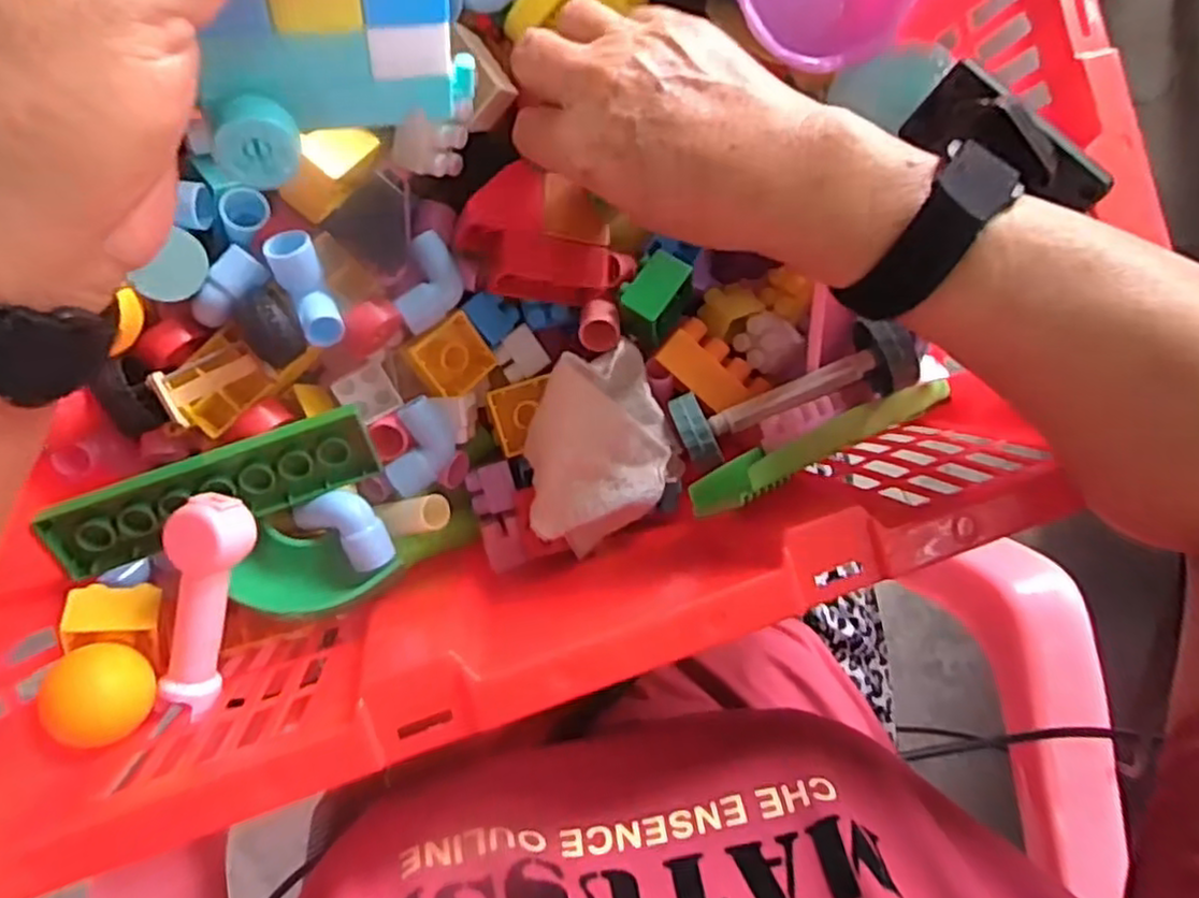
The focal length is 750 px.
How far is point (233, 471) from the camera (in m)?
0.300
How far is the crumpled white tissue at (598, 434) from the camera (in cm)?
34.0
